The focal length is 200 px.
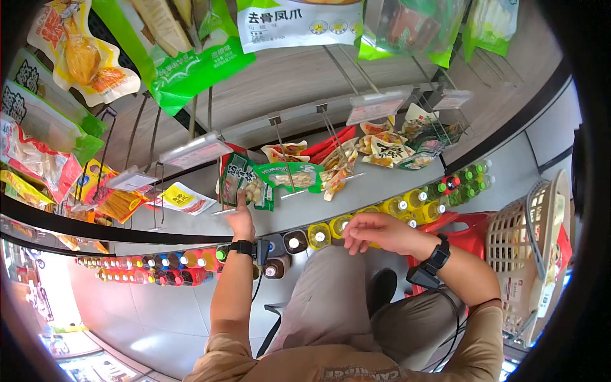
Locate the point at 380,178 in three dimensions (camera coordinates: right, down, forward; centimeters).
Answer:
(33.6, 1.8, 66.1)

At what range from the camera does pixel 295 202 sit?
71.2 centimetres

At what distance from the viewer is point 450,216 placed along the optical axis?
587 mm

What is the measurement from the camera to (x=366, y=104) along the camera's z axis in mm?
150

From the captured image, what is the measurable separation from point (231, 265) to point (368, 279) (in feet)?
1.890

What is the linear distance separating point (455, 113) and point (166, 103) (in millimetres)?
814

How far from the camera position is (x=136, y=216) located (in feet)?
2.084

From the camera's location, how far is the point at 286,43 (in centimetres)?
20.2

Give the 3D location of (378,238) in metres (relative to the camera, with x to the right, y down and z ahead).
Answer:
(0.157, 0.114, 0.305)

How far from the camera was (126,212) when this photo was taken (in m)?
0.428

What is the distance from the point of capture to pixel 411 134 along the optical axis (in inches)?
21.87

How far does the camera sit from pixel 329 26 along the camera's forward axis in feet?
0.595

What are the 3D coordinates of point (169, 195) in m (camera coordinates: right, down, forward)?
(-0.373, 0.067, 0.522)

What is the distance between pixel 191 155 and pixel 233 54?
147mm

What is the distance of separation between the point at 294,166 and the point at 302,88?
0.204 m

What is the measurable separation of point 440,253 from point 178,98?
46.0 centimetres

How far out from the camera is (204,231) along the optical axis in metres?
0.736
